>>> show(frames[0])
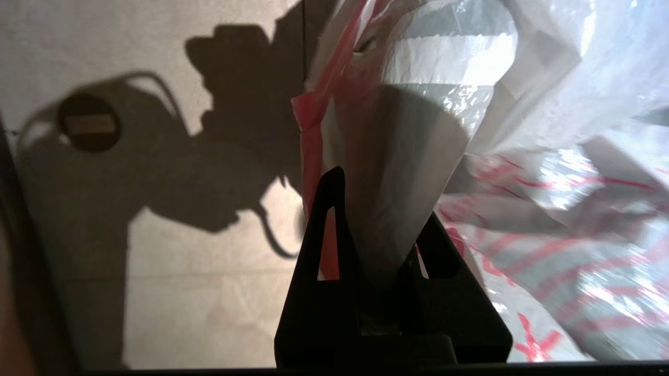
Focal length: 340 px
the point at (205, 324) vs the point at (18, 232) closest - The point at (18, 232)
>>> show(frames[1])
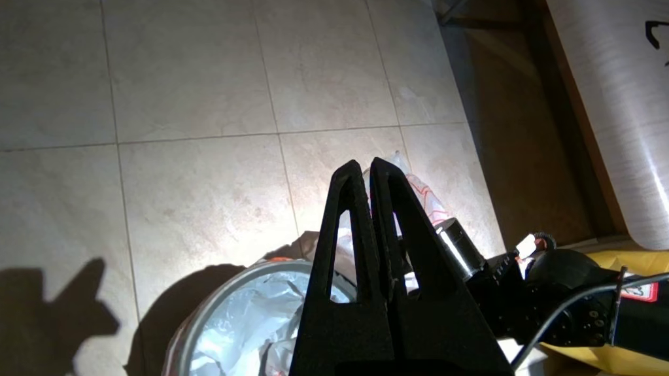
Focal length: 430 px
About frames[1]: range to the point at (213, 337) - 50.9 cm
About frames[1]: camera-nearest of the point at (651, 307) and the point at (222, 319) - The point at (651, 307)
